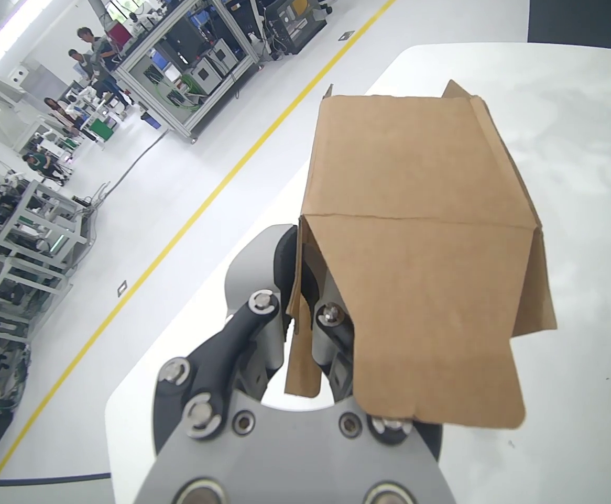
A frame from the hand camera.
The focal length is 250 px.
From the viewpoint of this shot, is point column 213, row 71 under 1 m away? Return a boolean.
False
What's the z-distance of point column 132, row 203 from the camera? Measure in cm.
278.9 cm.
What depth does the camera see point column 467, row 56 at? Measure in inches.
16.2 in.
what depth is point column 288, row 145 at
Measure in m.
1.743 m.
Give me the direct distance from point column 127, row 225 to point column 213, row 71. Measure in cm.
185.8 cm.
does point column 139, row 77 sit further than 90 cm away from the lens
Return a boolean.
True
